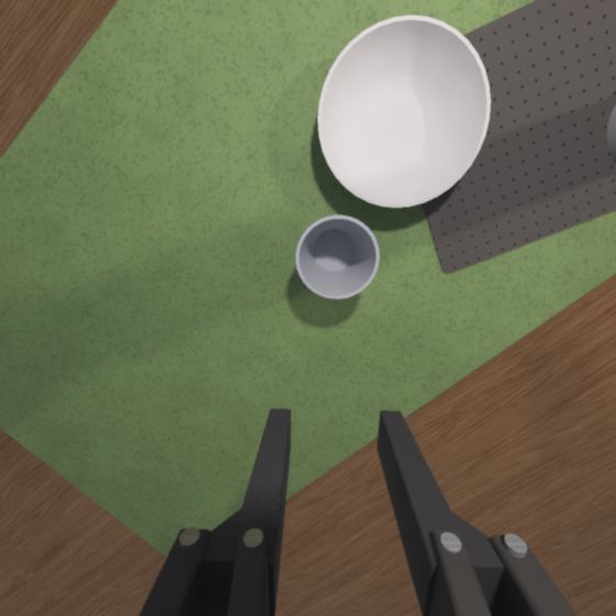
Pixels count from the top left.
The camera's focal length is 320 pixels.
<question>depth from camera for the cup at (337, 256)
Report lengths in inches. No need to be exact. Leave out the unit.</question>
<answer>15</answer>
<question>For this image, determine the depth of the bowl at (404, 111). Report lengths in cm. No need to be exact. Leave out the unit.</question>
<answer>32</answer>
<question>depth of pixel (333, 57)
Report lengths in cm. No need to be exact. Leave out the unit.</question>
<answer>32</answer>
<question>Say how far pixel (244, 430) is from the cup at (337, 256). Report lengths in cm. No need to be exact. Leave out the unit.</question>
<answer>27</answer>
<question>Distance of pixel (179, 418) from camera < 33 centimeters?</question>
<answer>no</answer>
